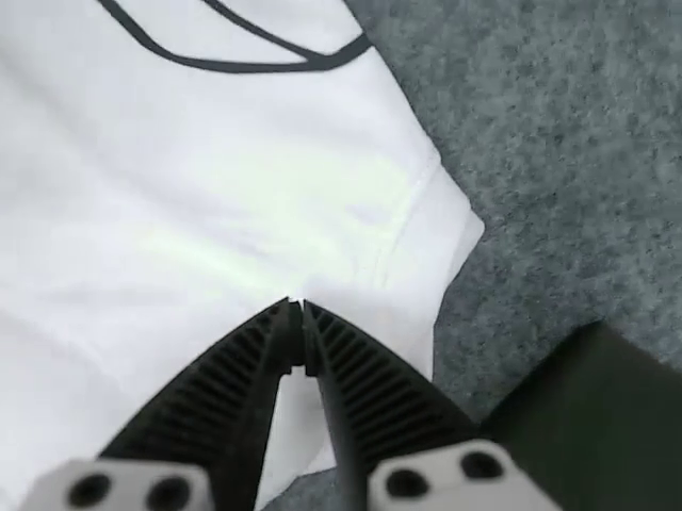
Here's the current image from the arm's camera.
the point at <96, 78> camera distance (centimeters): 13.7
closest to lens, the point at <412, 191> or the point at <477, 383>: point at <412, 191>
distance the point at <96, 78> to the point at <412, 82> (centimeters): 9.4
